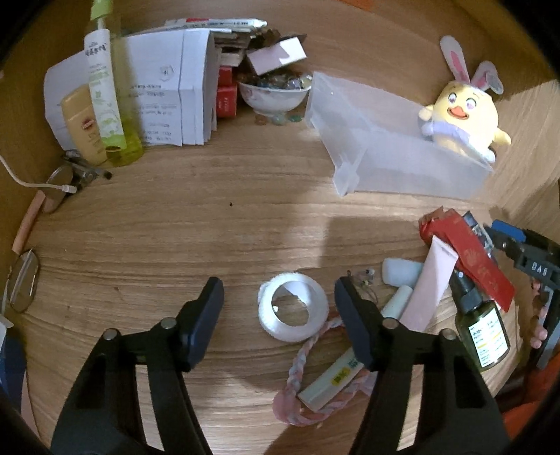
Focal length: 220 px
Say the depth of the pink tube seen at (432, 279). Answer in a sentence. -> It's 5.2 inches away.
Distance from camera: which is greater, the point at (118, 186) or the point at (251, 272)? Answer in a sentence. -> The point at (118, 186) is more distant.
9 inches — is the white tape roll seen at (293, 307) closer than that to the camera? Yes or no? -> Yes
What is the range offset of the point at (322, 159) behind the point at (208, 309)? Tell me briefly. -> About 6.0 inches further away.
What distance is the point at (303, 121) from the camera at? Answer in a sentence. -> I'd say 11.3 inches.
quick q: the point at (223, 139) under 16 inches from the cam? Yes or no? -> Yes
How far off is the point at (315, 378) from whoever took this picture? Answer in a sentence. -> I'd say 4.1 inches.
